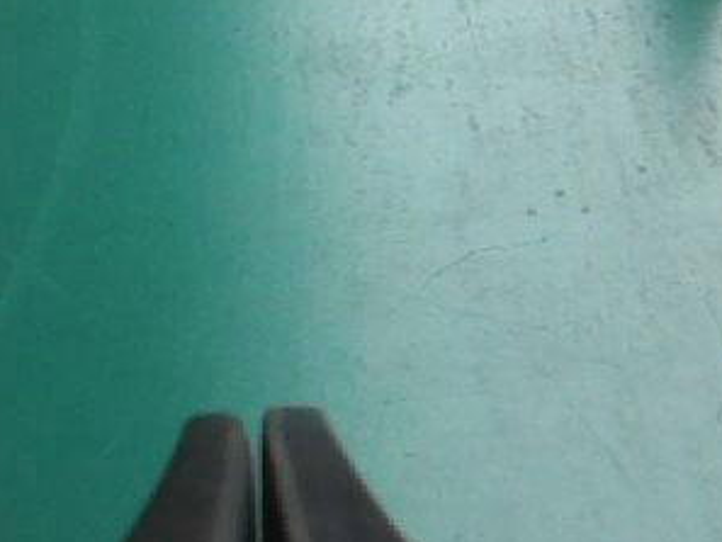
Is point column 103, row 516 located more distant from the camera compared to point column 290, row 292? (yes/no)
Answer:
no
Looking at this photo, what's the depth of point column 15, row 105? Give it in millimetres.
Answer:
444 mm
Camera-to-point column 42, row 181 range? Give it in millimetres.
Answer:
413 mm
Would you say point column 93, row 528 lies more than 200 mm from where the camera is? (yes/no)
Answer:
yes
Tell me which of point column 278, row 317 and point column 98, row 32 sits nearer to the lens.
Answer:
point column 278, row 317
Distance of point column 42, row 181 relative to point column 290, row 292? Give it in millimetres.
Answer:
105 mm
